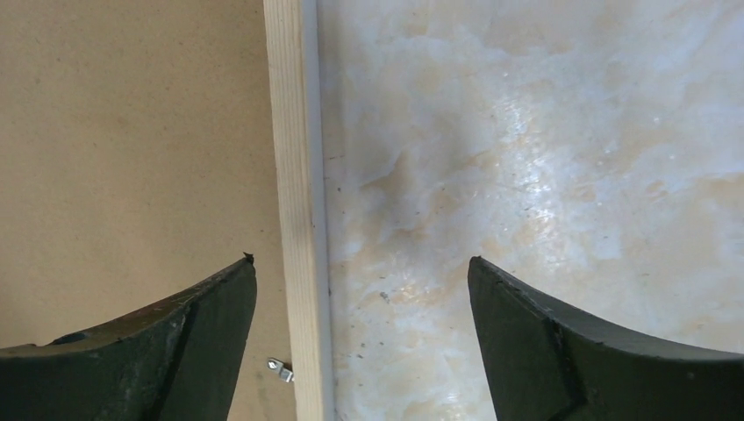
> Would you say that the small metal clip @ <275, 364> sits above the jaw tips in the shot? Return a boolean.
False.
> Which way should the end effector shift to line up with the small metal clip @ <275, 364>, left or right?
Pretty sure it's left.
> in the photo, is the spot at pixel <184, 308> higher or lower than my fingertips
In the photo, the spot at pixel <184, 308> appears lower than the fingertips.
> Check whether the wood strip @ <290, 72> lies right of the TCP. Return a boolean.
false
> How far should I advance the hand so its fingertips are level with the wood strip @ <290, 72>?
It's 70 mm.
